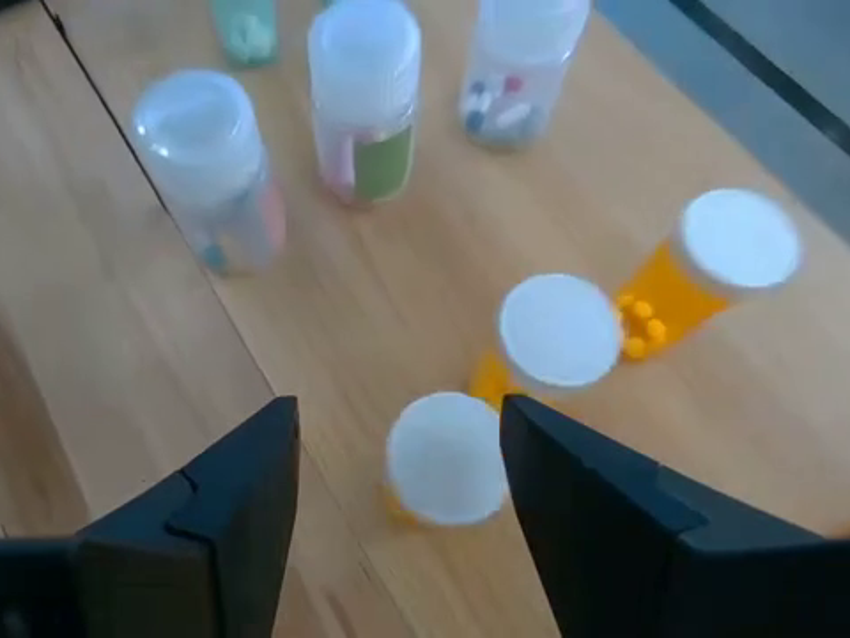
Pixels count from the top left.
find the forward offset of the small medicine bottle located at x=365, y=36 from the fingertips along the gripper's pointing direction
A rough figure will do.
Something like 3 inches.
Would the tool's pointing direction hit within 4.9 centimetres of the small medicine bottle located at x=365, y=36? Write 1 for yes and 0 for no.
0
